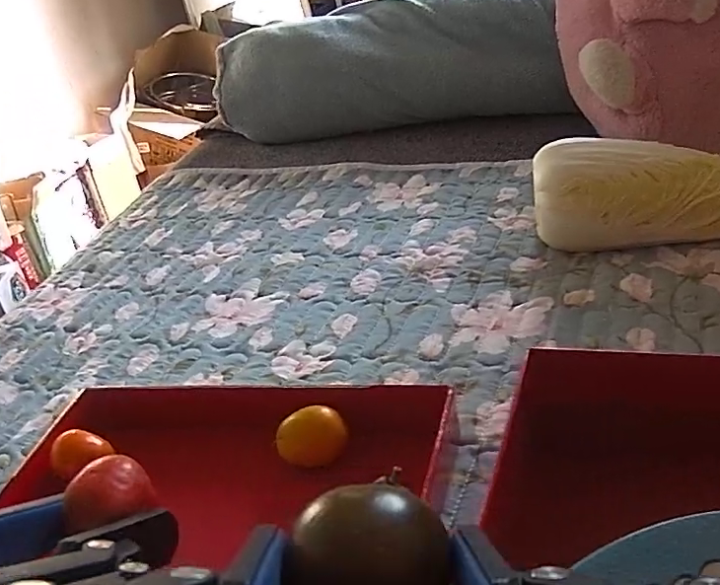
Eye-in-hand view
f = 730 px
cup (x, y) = No cup in this image
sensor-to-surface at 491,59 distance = 775 mm
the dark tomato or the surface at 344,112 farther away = The surface at 344,112
